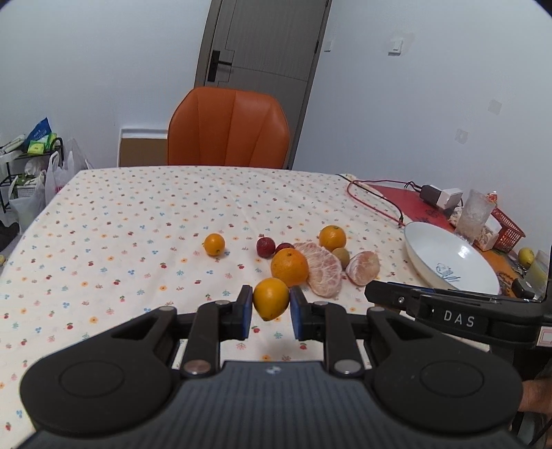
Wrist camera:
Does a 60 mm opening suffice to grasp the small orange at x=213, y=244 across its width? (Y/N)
Y
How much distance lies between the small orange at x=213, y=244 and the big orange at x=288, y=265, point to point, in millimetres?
92 mm
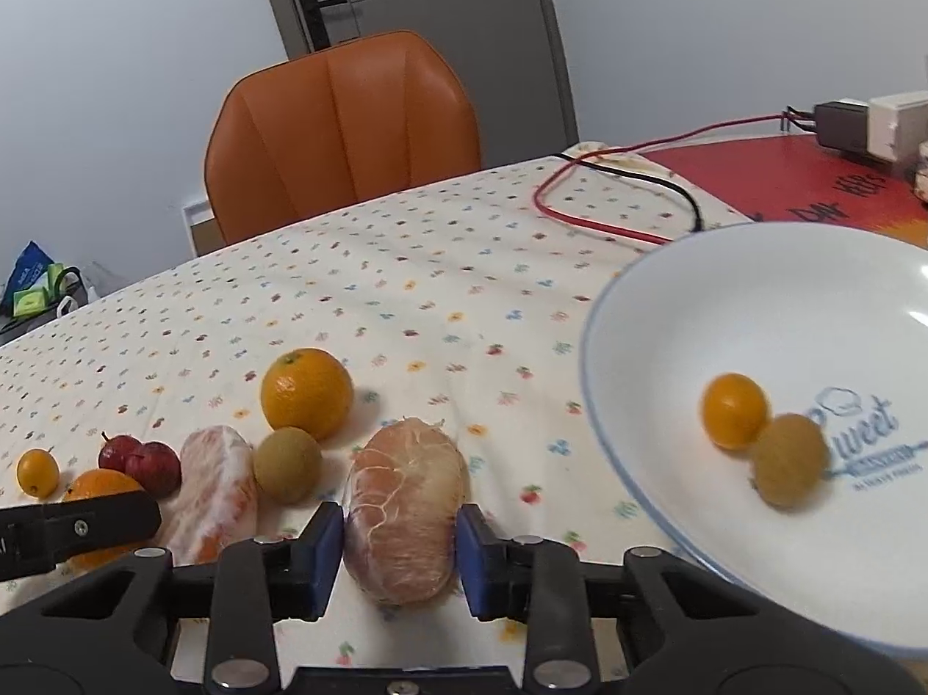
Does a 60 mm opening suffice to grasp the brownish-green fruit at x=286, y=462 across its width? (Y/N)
Y
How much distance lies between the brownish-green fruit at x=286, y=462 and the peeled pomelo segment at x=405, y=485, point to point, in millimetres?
75 mm
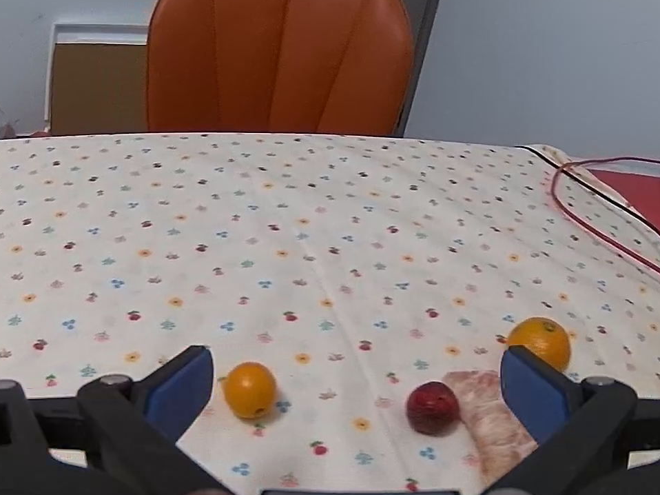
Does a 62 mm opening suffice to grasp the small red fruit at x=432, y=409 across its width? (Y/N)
Y
